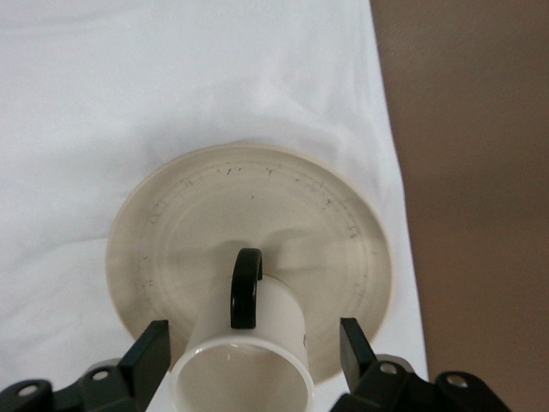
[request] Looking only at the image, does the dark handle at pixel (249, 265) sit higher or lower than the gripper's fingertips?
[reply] Higher.
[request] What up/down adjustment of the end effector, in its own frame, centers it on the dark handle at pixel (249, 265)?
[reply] 13 millimeters up.
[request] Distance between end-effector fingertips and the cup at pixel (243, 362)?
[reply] 155 millimeters.
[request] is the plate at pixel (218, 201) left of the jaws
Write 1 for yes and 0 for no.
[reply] 1
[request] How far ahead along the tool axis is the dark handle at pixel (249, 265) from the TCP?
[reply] 65 millimeters.
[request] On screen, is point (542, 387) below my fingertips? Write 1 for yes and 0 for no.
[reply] 1.
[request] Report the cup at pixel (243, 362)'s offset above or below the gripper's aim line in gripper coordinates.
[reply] 94 millimeters down.
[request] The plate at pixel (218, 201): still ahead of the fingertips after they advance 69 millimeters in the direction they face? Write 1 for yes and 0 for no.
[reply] 1
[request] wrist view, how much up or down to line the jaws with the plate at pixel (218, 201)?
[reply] 52 millimeters up.
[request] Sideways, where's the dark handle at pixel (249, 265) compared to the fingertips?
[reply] 7 millimeters to the left.
